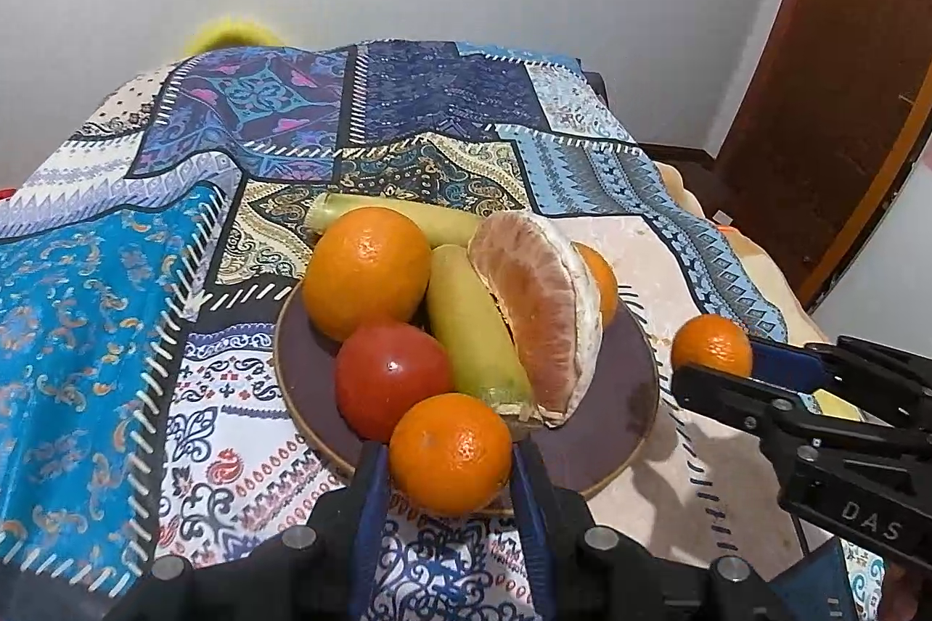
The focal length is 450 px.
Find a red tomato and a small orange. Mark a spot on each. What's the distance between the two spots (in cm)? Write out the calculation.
Red tomato: pixel (392, 377), depth ≈ 16.2 cm
Small orange: pixel (450, 453), depth ≈ 11.1 cm
Offset across the image ≈ 2.6 cm
Depth offset = 16.2 - 11.1 = 5.1 cm
Total distance = sqrt(offset across the image^2 + depth offset^2) = sqrt(2.6^2 + 5.1^2) = 5.7 cm
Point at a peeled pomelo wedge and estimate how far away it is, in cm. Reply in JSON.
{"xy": [539, 323], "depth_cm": 19.6}
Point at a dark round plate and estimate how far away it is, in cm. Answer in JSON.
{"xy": [605, 446], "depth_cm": 18.9}
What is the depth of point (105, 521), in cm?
14.3
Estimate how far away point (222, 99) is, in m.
0.33
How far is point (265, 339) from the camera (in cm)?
21.1
